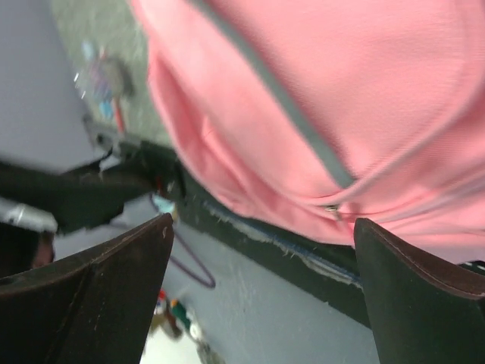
Lining my fingers up with the grey zip seen at x=282, y=99 takes a sideways move of 0.9 centimetres to the right.
Looking down the gripper's axis, the fingertips are behind the grey zip seen at x=282, y=99 by 6.1 centimetres.
